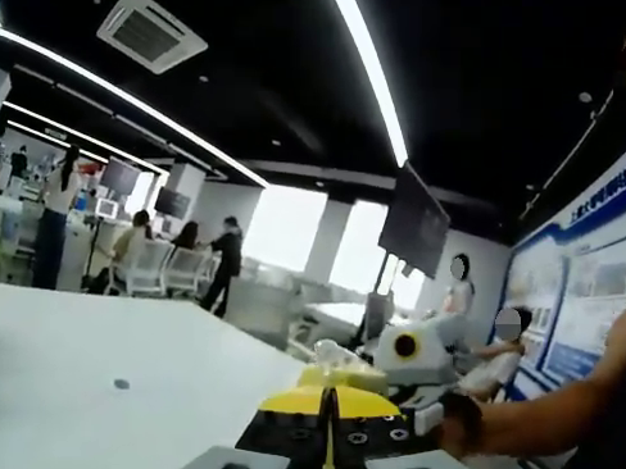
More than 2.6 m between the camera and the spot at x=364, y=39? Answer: No
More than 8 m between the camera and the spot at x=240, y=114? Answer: No
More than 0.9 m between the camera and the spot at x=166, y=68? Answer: Yes
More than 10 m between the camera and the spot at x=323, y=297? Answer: No
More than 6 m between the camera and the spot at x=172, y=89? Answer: No
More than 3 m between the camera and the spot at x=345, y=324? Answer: No
